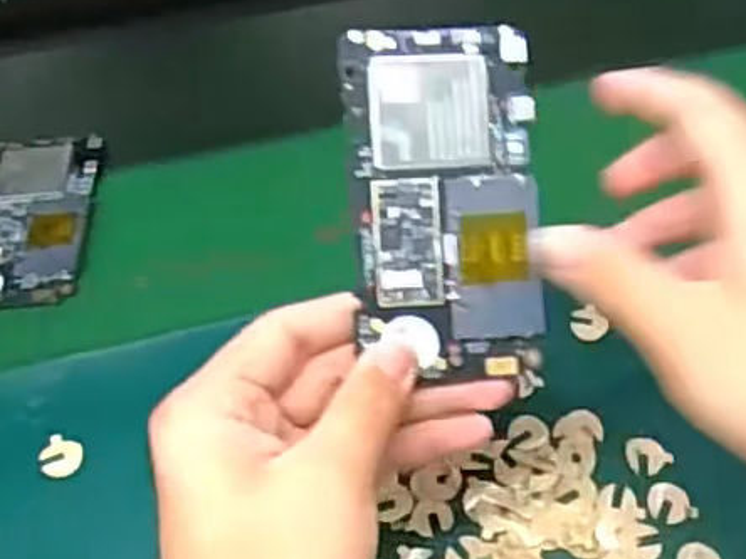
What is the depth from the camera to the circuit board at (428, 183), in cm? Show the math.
Edges: (432, 27), (456, 383)
Actual span across the view: about 12.7 cm
Span in pixels = sqrt((456 - 432)^2 + (383 - 27)^2) = 357 px
Focal length: about 980 px
Depth = focal length * actual span / span in pixels = 980 * 12.7 / 357 = 34.9 cm
